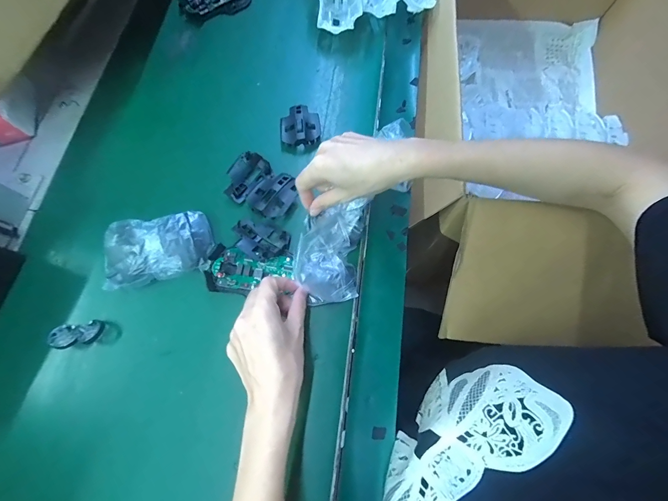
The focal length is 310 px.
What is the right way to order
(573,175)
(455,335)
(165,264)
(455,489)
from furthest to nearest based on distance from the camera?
(455,335) > (165,264) > (573,175) > (455,489)

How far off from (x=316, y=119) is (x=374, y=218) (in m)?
0.155

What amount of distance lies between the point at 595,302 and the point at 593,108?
477 millimetres

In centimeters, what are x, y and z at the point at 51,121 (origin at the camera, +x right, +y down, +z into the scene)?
(-37.8, -17.3, 41.6)

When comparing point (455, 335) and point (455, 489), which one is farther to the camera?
point (455, 335)

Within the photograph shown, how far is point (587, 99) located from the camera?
2.092 feet

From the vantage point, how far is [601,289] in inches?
14.21

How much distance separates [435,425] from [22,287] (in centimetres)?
45.6

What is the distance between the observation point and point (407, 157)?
28.3cm

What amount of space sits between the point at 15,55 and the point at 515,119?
70.1cm

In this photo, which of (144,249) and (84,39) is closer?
(144,249)

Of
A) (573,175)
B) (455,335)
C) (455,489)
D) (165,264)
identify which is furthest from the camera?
(455,335)

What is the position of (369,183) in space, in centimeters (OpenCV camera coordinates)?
(3.4, -6.5, 30.0)

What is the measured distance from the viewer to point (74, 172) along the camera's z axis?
0.417 meters

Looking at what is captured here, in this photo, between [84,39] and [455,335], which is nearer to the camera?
[455,335]

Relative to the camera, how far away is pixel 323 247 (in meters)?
0.363

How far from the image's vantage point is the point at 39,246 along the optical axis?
1.229 feet

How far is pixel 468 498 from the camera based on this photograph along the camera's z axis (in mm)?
199

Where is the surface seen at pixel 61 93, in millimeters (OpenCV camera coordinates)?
(-376, -218, 430)

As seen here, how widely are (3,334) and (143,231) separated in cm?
18.4

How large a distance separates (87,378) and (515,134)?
27.87 inches

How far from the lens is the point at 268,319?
0.279 m

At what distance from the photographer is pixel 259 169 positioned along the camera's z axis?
40.2 cm
